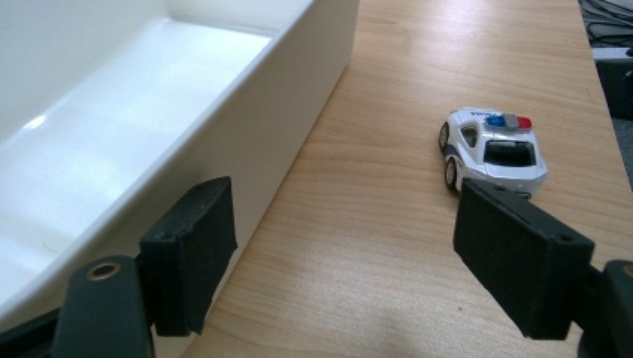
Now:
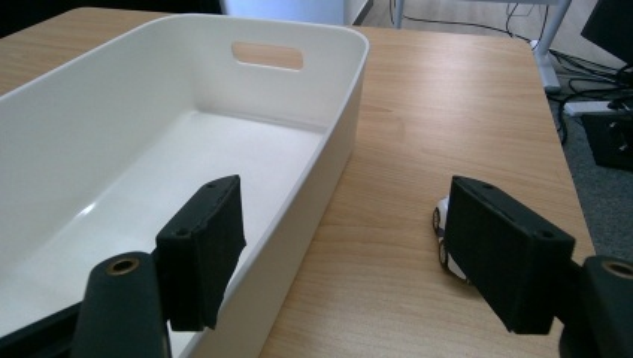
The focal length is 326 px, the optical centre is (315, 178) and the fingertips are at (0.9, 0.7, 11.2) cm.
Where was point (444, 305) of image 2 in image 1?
[446, 229]
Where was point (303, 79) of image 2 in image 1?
out of view
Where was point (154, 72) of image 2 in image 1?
out of view
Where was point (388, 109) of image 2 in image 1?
[393, 21]
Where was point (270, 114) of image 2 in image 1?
[254, 22]
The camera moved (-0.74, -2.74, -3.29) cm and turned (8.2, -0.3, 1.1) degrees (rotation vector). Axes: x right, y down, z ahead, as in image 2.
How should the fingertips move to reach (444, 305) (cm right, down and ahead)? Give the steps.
Match in image 1: (446, 229)
Lens distortion: small
Corrected for the turn = (446, 229) rotated by (-8.2, 0.3, -1.1) degrees = (454, 276)
Parallax in y = 276 - 305 = -29 px
Pixels from centre = 276 - 178 = 98 px
Depth = (focal length * move down - pixels from centre * move ahead) / parallax = (326 * (-2.74) - 98 * (-3.29)) / (-29) = (-893.24 - (-322.42)) / (-29) = -570.82 / (-29) = 19.7 cm
Right of the camera = (x - centre x) * depth / focal length = (444 - 315) * 19.7 / 326 = 7.8 cm
Down from the camera = (y - centre y) * depth / focal length = (305 - 178) * 19.7 / 326 = 7.7 cm
From the fingertips = (right, down, depth) - fingertips = (7.8, 7.7, 19.7) - (0.9, 0.7, 11.2) = (6.9, 7.0, 8.5) cm
Would closing now pinch that exact spot? no
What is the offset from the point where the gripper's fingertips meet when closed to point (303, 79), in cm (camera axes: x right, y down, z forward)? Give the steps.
Match in image 1: out of view, so can't triangulate
Estimated depth ~ 29.3 cm
Right of the camera = (x - centre x) * depth / focal length = (303 - 315) * 29.3 / 326 = -1.1 cm
Down from the camera = (y - centre y) * depth / focal length = (79 - 178) * 29.3 / 326 = -8.9 cm
From the fingertips = (right, down, depth) - fingertips = (-1.1, -8.9, 29.3) - (0.9, 0.7, 11.2) = (-2.0, -9.6, 18.1) cm
Would closing now pinch that exact spot? no
